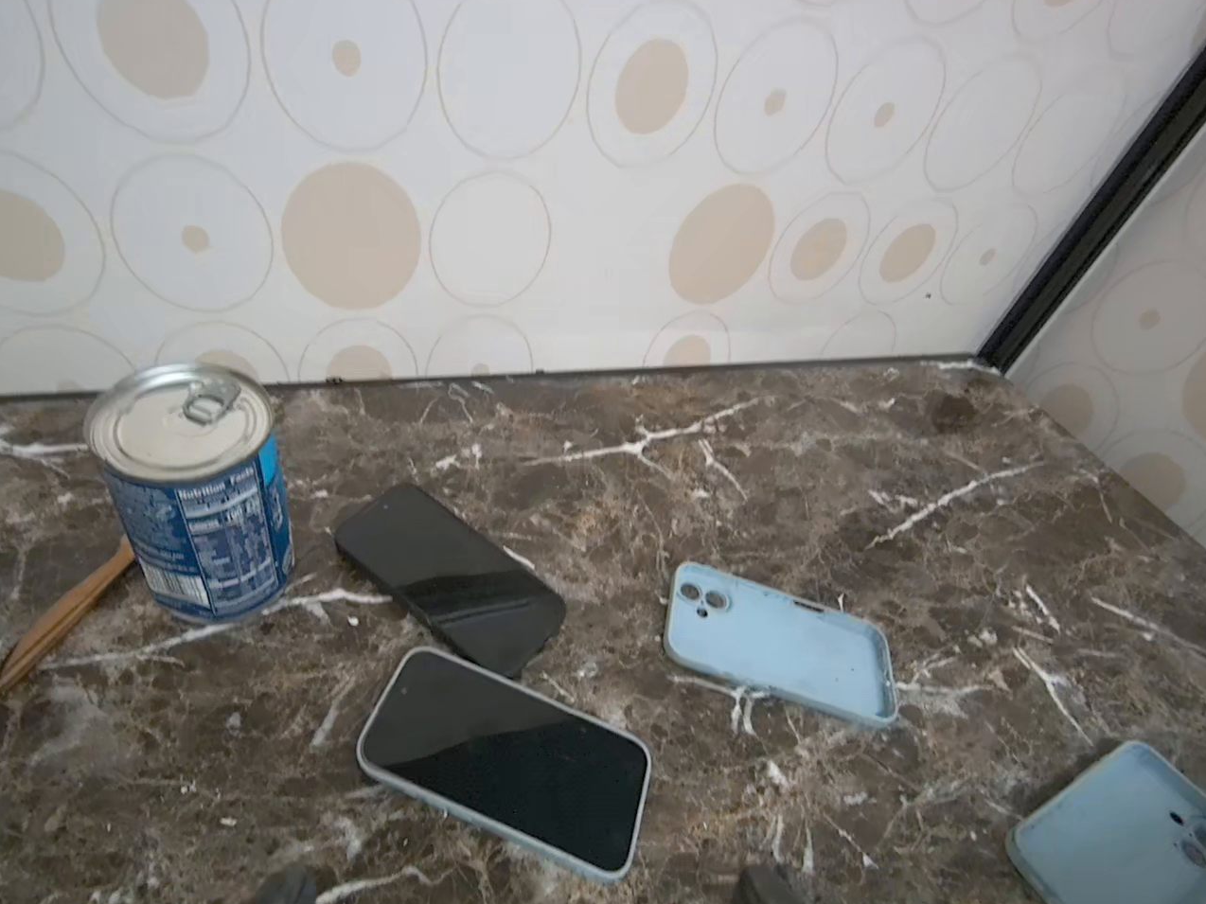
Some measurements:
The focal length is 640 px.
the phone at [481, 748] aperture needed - 7.4 cm
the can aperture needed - 8.1 cm
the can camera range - 32.5 cm
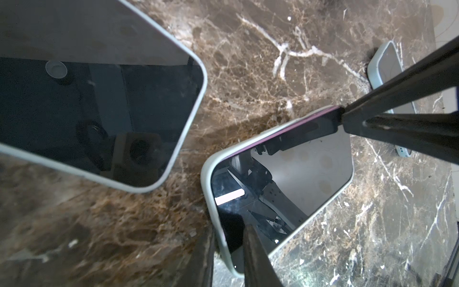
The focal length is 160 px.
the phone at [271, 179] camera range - 10.8 cm
